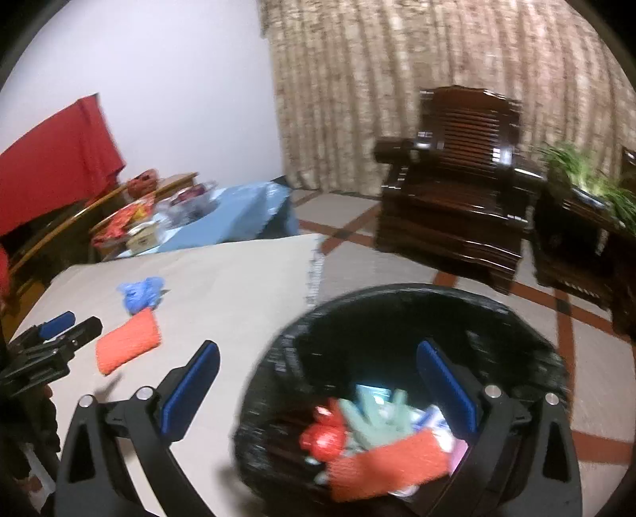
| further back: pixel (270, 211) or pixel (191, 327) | Pixel (270, 211) |
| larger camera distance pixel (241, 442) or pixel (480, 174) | Pixel (480, 174) |
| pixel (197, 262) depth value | 52.2 cm |
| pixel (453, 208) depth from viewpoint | 96.3 cm |
